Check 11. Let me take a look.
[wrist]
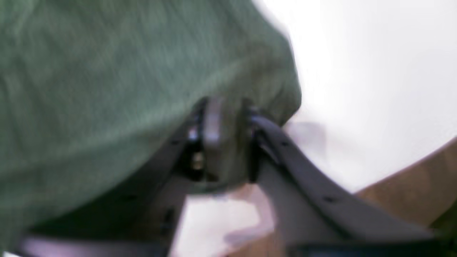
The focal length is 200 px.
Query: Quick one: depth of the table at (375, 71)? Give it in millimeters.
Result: Around 178 mm
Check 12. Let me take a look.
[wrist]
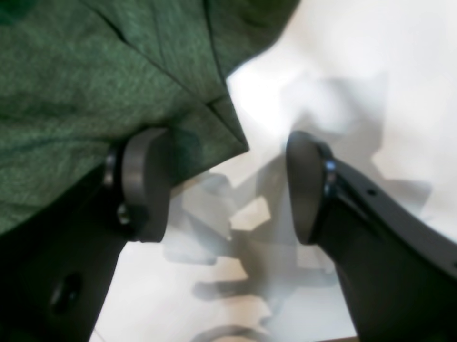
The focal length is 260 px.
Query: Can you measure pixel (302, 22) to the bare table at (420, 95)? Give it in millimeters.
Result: Around 56 mm
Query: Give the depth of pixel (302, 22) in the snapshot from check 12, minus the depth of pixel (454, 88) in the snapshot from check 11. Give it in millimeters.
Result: -75 mm
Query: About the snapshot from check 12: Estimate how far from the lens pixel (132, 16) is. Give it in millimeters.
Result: Around 109 mm
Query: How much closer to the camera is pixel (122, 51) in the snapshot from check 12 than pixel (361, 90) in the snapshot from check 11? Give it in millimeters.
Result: 79 mm
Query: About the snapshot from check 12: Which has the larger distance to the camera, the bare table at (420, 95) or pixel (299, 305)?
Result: Pixel (299, 305)
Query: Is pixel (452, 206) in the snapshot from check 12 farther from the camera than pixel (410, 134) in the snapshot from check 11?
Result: No
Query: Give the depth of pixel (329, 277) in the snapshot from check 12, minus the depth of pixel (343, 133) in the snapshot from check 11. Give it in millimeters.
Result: -40 mm
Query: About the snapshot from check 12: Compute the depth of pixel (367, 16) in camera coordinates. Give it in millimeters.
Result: Around 98 mm
